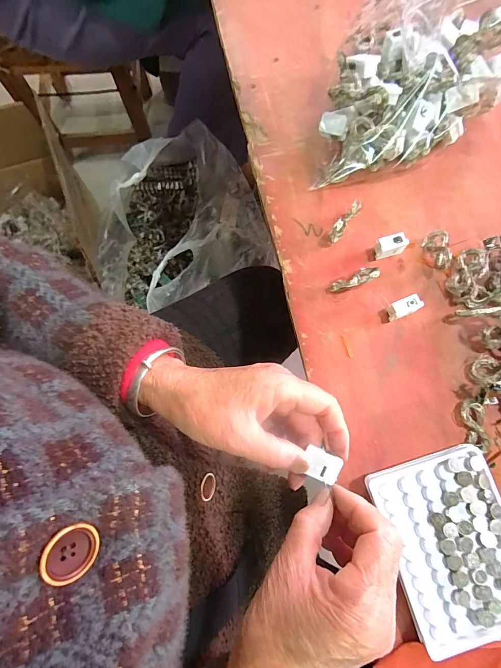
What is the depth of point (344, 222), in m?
0.33
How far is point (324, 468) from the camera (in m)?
0.23
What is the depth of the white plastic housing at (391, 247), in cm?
32.8
